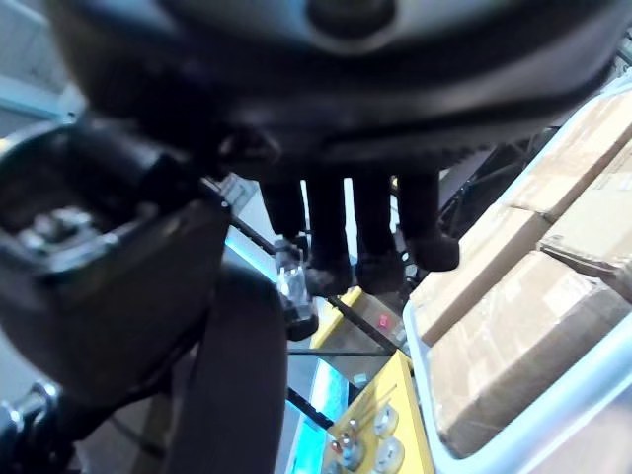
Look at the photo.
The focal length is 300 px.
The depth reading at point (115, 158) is 0.047m.
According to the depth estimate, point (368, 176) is 0.070m from the camera.
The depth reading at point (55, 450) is 0.079m.
